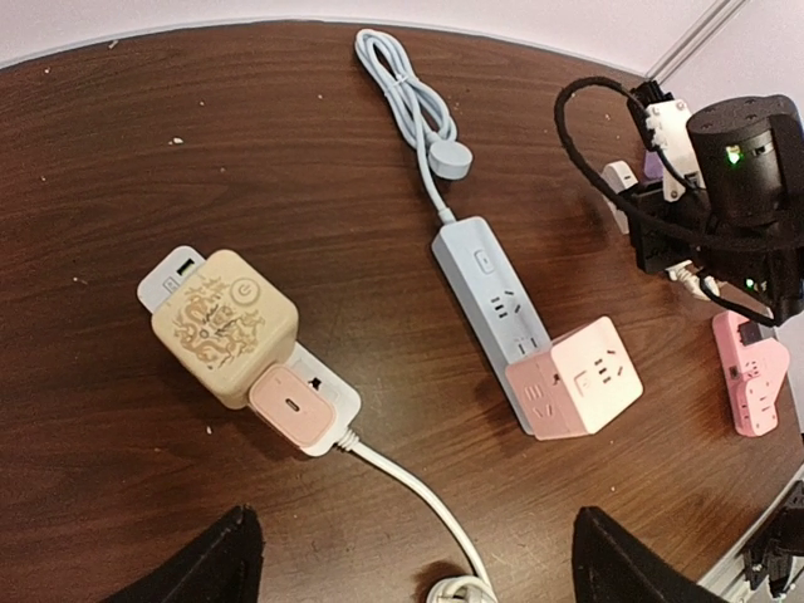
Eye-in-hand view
**Question:** Would a small rightward step of the gripper, as seen by the wrist camera, shrink its side-to-side gap to the plug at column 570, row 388?
**Answer:** Yes.

**Question:** Would turning the camera to the left make the plug drift toward the edge of the frame?
**Answer:** Yes.

